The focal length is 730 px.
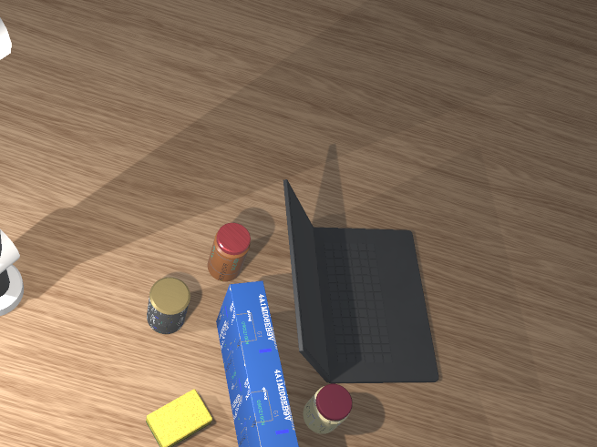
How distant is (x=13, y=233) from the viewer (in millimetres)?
1414

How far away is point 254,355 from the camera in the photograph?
1.220m

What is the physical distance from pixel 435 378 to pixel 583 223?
58.7 cm

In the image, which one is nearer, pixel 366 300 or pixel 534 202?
pixel 366 300

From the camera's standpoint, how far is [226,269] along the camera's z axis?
141.2 cm

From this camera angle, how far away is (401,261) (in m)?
1.576

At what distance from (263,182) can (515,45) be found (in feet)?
2.848

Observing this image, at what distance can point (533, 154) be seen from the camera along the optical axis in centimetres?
183.0

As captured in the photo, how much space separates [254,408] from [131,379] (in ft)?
0.929

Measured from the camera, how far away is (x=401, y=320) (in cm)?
150.8

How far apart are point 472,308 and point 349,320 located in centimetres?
28.5

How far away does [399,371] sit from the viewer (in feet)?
4.760

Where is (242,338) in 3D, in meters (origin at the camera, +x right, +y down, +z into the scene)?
(-0.094, 0.194, 1.230)

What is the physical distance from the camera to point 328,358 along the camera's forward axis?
56.28 inches

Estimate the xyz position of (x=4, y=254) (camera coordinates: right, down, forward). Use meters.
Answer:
(-0.496, 0.052, 1.208)

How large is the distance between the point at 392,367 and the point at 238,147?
58.6 centimetres

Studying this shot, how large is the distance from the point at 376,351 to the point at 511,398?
11.52 inches

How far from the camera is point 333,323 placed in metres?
1.468

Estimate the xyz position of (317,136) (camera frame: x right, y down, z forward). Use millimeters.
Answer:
(44, -204, 1705)
